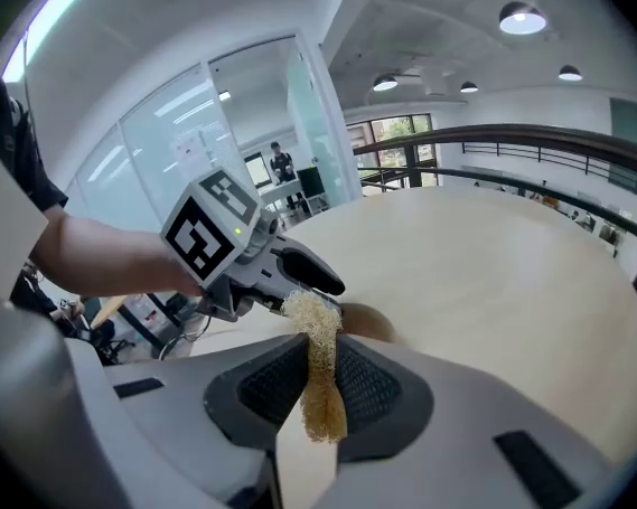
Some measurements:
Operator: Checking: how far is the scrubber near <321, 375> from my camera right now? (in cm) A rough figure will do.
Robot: 10 centimeters or so.
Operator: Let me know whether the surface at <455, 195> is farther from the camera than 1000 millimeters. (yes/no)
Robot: no
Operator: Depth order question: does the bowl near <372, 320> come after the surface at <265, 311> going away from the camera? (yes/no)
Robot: no
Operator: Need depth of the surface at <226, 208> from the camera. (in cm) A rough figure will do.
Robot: Close to 13 centimeters.
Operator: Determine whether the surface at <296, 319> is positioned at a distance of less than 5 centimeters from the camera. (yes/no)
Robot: no
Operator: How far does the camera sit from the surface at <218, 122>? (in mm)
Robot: The surface at <218, 122> sits about 974 millimeters away.
